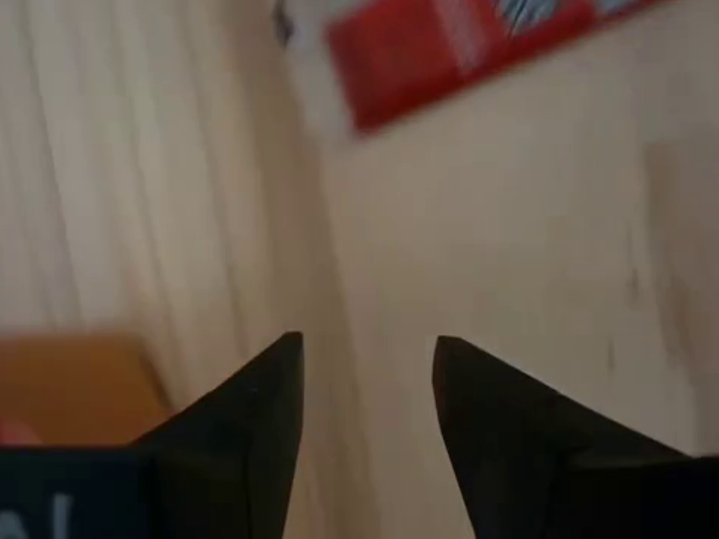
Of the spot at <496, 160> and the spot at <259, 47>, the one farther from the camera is the spot at <259, 47>.
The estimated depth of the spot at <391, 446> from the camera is 21.3cm.
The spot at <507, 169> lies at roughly 19.3cm from the camera.
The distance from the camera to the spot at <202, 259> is 23.8cm.
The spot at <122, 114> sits 24.9cm from the camera.
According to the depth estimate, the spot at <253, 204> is 22.9cm from the camera.
